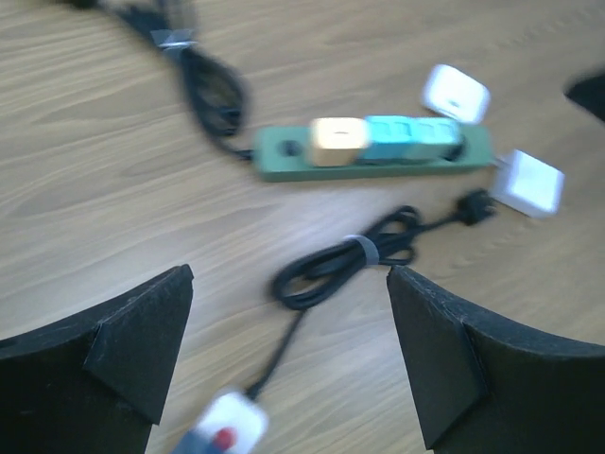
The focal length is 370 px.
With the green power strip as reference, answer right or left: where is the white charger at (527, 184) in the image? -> Right.
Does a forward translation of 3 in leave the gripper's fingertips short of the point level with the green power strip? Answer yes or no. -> Yes.
